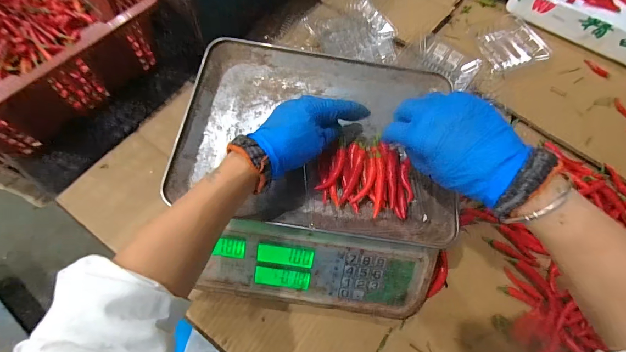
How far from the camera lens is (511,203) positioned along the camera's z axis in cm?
24.8

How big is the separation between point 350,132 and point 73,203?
1.315 ft

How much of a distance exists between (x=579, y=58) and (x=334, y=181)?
590mm

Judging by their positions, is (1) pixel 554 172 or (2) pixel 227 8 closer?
(1) pixel 554 172

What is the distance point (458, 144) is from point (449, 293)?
0.888 ft

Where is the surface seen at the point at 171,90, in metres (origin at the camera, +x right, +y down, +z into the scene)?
(-0.255, -0.153, 0.570)

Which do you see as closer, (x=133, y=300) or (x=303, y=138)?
(x=133, y=300)

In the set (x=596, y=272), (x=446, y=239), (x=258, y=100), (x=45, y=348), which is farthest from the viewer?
(x=258, y=100)

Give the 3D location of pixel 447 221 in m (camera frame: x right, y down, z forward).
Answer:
(0.153, 0.051, 0.359)

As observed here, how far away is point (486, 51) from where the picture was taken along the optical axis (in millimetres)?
599

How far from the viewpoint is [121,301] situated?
0.220 meters

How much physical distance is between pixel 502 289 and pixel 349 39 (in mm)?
478

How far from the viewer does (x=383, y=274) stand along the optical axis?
388 millimetres

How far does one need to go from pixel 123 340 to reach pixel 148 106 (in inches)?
17.23

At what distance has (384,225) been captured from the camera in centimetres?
35.7

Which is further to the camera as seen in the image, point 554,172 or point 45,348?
point 554,172

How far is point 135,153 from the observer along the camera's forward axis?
0.491 m

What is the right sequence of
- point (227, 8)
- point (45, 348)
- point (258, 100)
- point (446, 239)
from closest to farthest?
point (45, 348) < point (446, 239) < point (258, 100) < point (227, 8)

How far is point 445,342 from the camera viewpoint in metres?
0.424

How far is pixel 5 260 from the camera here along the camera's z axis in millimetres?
1147

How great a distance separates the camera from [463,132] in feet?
0.896

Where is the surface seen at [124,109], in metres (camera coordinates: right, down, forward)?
(-0.313, -0.110, 0.526)

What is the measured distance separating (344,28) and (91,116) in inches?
17.82
